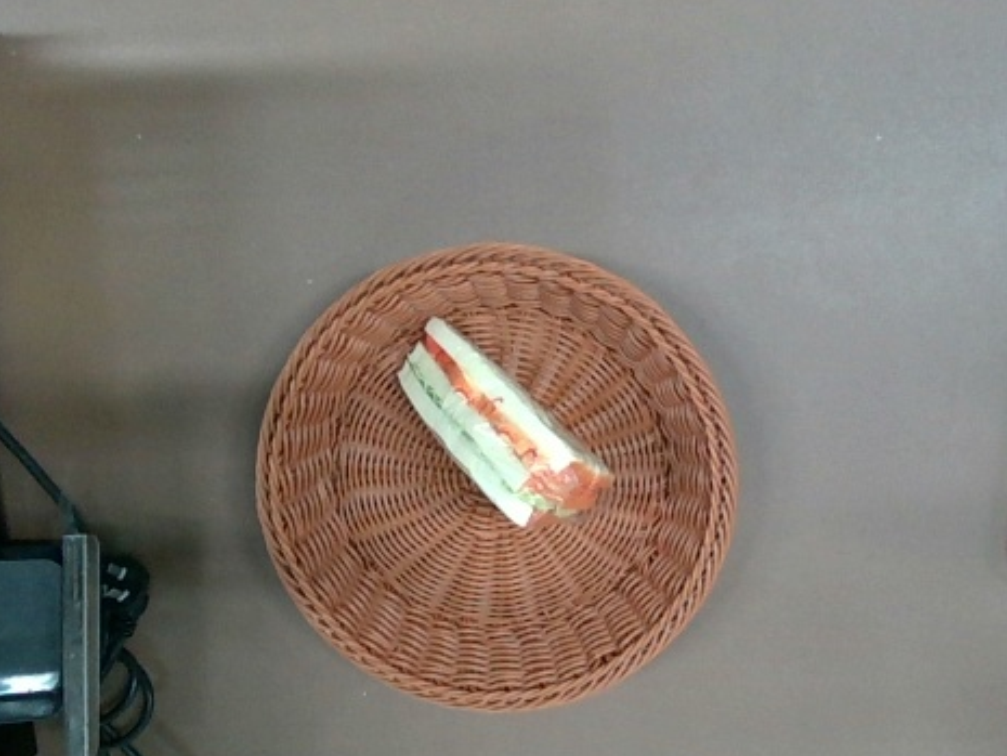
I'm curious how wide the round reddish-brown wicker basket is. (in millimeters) about 292 mm
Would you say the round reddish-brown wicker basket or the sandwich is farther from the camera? the round reddish-brown wicker basket
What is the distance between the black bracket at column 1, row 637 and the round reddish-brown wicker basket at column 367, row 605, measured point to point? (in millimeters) about 226 mm
